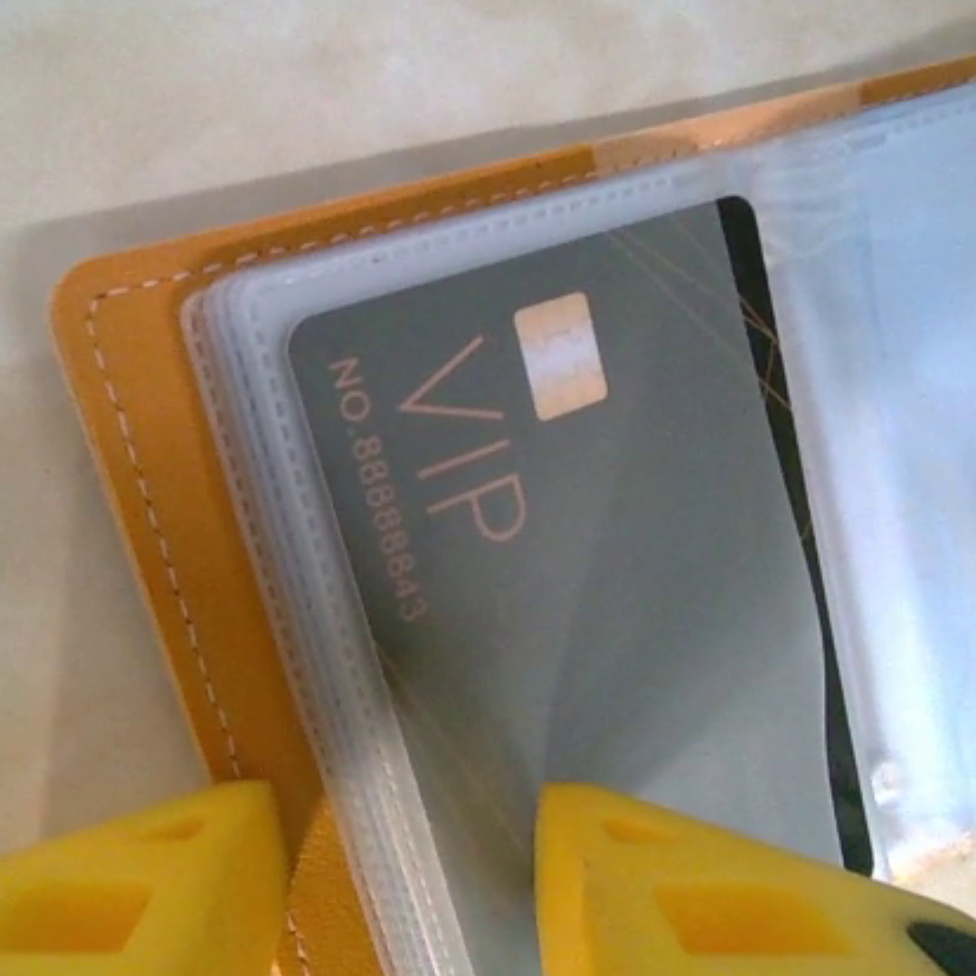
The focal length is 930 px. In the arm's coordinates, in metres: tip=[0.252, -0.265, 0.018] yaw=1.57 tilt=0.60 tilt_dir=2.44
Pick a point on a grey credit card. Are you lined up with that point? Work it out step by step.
Grey credit card: pixel (599, 622)
Where the gripper would land if lowered vertically: (401, 826)
Error right in the image ≈ 0.019 m
Error up in the image ≈ 0.021 m
Image right, in the arm's axes = (cos(yaw), sin(yaw)) = (cos(1.57), sin(1.57)) = (0.001, 1.000)
Image up, in the arm's axes = (-sin(yaw), cos(yaw)) = (-1.000, 0.001)
Move = error right * image right + error up * image up = 0.019 * (0.001, 1.000) + 0.021 * (-1.000, 0.001) = (-0.021, 0.019) m
Target = tip + move = (0.252, -0.265) + (-0.021, 0.019) = (0.231, -0.246) m
Distance to move = sqrt((-0.021)^2 + 0.019^2) = 0.028 m
Lined up (within 0.02 m)? 0.028 >= 0.02, so no
